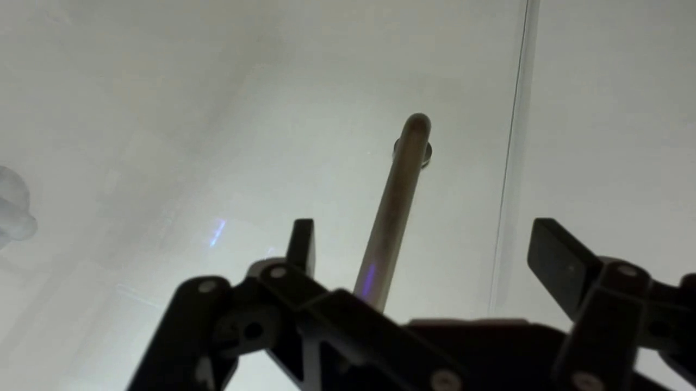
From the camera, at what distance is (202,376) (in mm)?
81

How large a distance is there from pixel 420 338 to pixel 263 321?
0.051 m

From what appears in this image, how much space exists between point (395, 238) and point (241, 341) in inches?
4.92

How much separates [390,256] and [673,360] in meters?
0.127

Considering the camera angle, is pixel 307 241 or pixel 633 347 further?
pixel 307 241

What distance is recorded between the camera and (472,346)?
0.089m

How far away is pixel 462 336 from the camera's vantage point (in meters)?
0.093

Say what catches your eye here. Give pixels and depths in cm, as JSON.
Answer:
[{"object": "handle bar", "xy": [394, 207], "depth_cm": 23.2}]

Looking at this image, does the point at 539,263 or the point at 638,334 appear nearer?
the point at 638,334

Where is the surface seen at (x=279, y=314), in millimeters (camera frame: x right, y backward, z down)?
(-20, -108, 32)

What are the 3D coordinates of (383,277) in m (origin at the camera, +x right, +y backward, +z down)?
(0.017, -0.213, 0.044)

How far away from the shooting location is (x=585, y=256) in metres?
0.127

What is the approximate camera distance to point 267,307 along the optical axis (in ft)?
0.363

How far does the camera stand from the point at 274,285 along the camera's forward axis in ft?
0.361

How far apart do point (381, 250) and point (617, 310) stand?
0.136 metres

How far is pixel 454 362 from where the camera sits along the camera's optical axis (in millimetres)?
74

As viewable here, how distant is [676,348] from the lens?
114 millimetres

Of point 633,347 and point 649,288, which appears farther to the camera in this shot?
point 649,288
